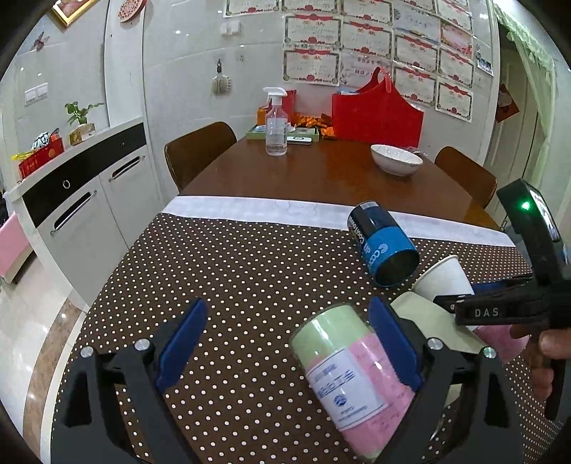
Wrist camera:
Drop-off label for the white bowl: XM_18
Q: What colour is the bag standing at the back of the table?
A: The bag is red.
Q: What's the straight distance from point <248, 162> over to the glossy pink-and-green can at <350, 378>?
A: 23.1 inches
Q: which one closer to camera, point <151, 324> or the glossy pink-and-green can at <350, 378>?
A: the glossy pink-and-green can at <350, 378>
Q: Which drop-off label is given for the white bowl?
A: XM_18
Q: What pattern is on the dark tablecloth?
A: Small light polka dots
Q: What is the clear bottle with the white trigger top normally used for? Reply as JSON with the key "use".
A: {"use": "spraying liquid"}
